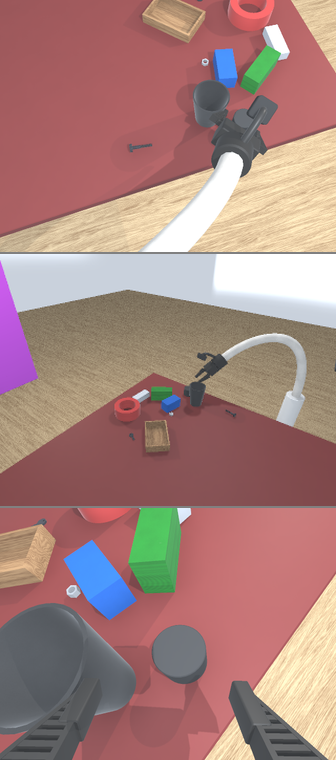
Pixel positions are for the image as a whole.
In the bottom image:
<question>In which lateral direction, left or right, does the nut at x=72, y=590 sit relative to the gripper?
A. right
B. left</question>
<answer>B</answer>
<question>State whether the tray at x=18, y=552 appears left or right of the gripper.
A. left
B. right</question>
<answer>A</answer>
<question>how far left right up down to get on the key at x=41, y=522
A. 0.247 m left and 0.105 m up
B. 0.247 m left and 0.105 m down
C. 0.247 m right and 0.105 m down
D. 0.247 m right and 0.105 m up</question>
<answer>A</answer>
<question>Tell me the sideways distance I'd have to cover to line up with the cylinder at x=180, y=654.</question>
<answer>0.012 m right</answer>
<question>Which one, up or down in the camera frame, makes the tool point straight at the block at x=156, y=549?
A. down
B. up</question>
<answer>B</answer>
